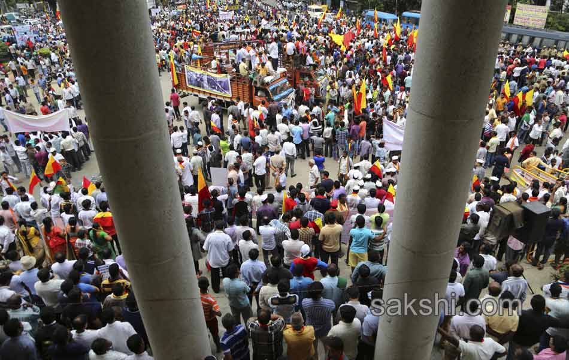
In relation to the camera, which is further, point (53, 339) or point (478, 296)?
point (478, 296)

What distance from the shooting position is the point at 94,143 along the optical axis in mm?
3836

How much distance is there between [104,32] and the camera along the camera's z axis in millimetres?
3320

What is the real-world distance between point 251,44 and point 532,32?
2177 centimetres

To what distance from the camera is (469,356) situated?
16.4ft

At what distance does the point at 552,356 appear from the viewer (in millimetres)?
4961

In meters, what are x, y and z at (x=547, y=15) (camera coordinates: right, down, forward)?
(21.77, -13.55, 34.50)

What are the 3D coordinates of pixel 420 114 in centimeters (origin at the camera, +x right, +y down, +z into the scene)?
(122, -59, 373)

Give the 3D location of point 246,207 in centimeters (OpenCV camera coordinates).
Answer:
(-81, 60, 894)

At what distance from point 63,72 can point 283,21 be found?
17.9m

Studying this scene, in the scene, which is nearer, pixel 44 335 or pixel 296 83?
pixel 44 335

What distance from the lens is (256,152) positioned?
12359mm

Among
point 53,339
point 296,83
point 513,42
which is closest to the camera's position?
point 53,339

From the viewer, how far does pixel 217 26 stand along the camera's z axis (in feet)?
117

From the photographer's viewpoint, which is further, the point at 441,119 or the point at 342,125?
the point at 342,125

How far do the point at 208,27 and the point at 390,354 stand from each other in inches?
1362

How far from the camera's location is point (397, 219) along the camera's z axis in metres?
4.42

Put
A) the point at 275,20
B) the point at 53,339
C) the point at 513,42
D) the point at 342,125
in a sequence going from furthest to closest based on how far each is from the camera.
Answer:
1. the point at 275,20
2. the point at 513,42
3. the point at 342,125
4. the point at 53,339

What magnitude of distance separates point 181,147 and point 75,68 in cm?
984

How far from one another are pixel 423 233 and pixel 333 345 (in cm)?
172

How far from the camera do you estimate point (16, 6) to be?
191ft

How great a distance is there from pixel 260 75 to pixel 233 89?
4.08ft

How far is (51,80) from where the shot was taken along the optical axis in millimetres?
23141
